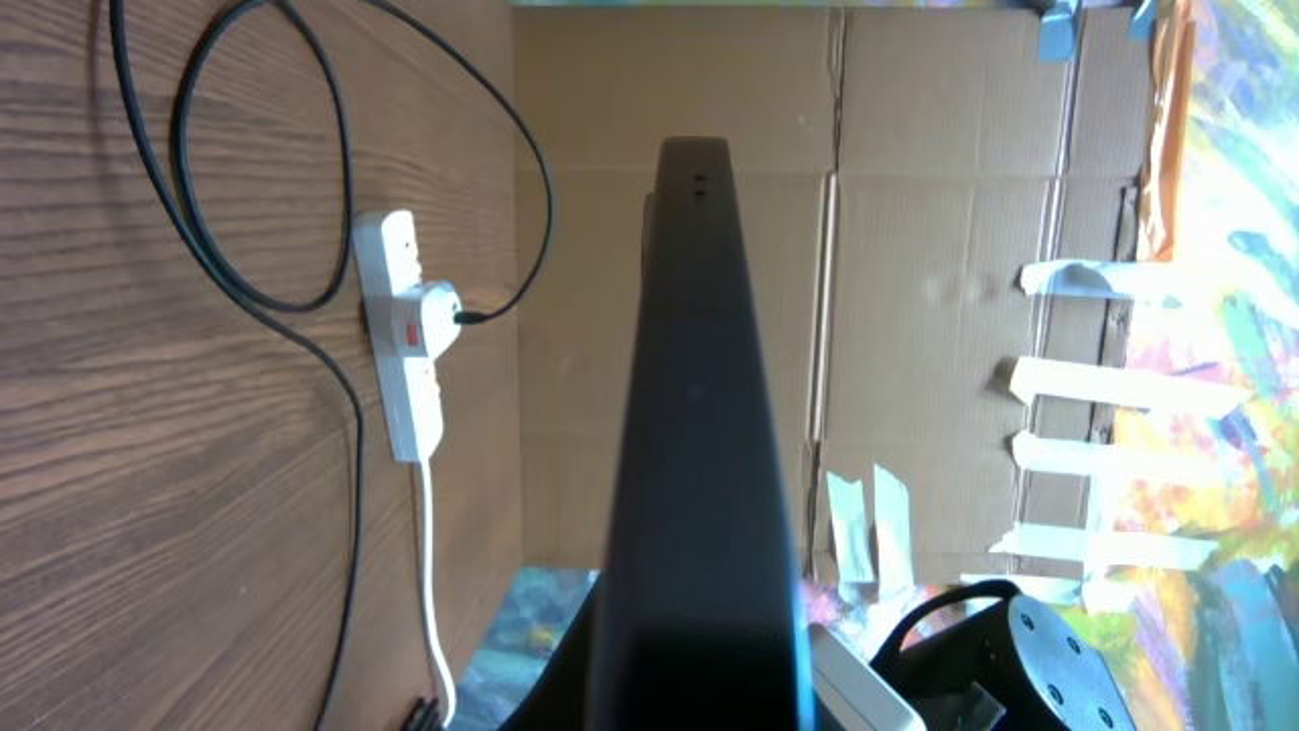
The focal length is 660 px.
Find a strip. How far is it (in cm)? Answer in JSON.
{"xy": [1125, 386], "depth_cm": 94.4}
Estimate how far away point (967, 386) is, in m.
0.955
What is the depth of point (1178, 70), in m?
0.863
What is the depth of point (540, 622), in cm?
104.3
